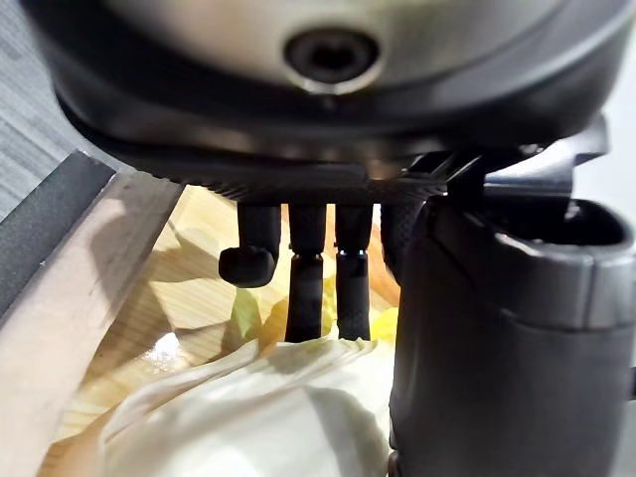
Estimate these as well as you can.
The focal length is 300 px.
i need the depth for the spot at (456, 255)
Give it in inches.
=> 2.1
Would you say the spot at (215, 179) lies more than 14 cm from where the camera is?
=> No
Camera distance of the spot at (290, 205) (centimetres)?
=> 13.4
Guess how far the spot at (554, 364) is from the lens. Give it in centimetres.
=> 4.5
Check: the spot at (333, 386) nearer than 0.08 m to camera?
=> No
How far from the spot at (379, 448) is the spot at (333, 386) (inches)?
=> 1.1
